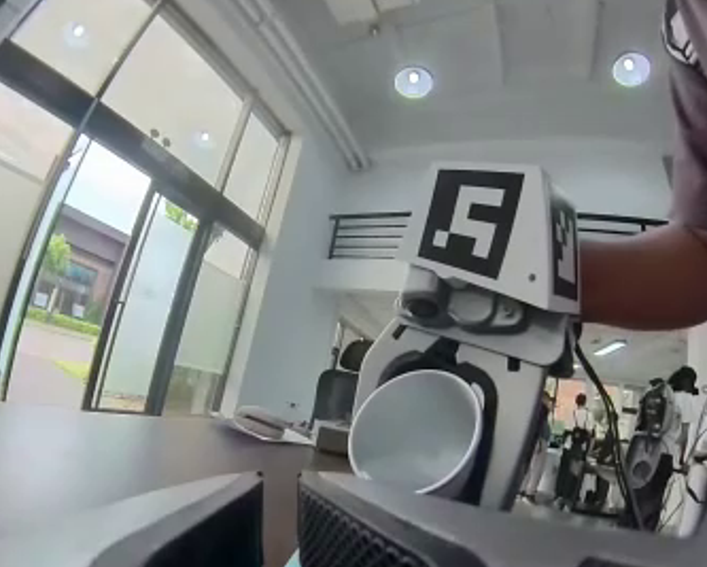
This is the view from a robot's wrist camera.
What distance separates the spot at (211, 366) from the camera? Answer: 3.32 metres
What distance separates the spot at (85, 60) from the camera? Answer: 1.83 metres
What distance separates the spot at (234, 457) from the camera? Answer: 0.53 metres
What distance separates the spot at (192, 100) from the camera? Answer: 2.93 metres
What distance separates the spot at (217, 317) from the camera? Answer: 3.40 metres
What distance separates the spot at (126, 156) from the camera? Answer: 2.29 metres
